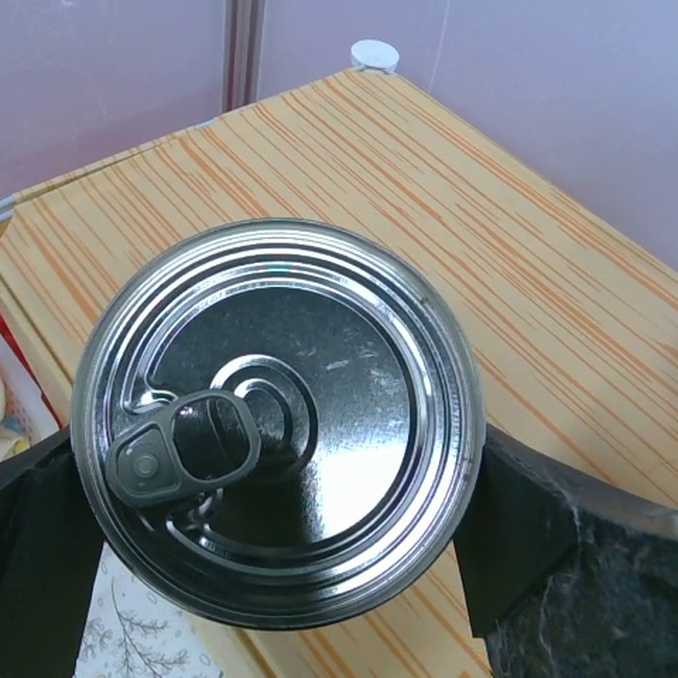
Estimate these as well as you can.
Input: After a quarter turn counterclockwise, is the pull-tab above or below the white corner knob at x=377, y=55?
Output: Below
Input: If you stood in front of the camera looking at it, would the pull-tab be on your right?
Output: Yes
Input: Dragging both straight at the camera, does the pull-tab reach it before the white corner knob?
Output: Yes
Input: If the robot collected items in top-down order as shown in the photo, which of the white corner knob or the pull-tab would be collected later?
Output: The pull-tab
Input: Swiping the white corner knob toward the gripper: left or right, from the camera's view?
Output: Left
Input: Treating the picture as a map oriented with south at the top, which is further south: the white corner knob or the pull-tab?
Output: The white corner knob
